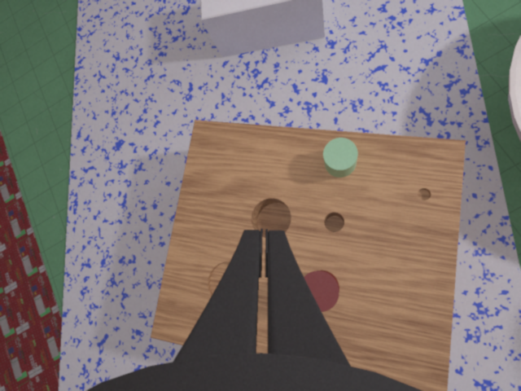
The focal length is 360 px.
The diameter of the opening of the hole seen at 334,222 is 1.2 centimeters.
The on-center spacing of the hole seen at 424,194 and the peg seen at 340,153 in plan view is 5.2 centimeters.
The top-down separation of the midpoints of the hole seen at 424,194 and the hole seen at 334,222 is 5.5 centimeters.
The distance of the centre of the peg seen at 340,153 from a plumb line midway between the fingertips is 6.3 centimeters.
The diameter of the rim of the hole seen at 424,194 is 0.7 centimeters.
